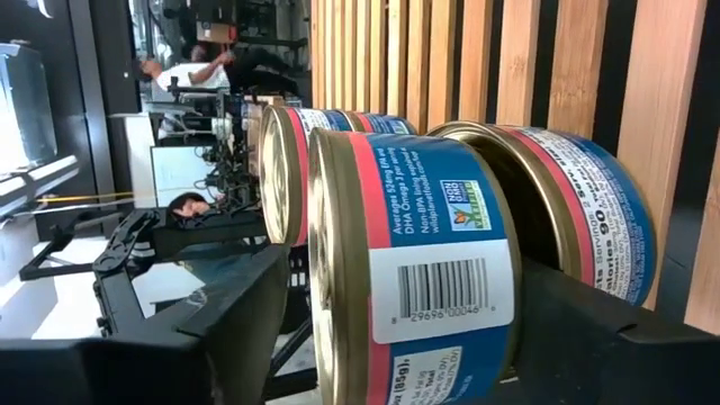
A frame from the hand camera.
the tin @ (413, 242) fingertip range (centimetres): 3.2
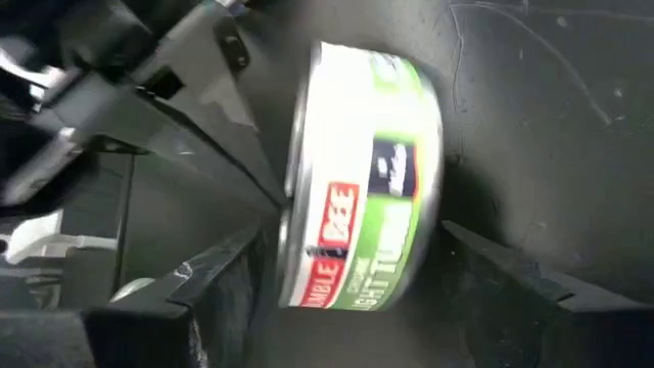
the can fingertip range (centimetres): 2.4
